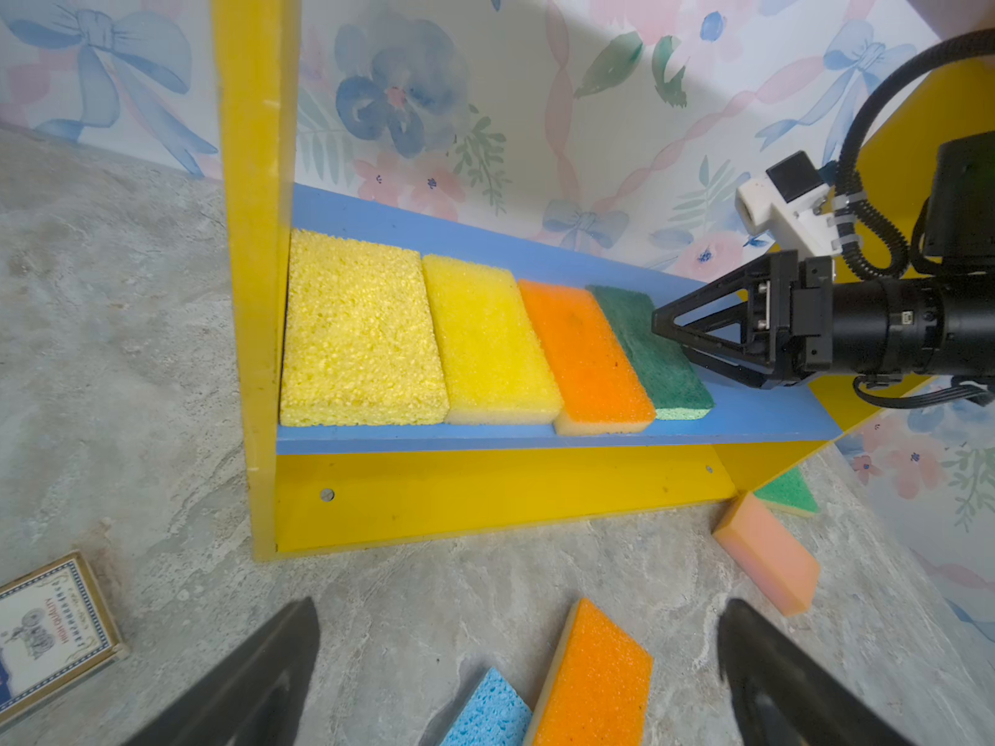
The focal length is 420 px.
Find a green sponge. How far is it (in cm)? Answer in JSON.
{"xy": [682, 400], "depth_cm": 29.9}
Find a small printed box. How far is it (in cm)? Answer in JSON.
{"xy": [51, 630], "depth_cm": 20.9}
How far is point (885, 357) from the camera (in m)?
0.249
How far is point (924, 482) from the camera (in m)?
0.653
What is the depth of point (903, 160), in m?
0.377
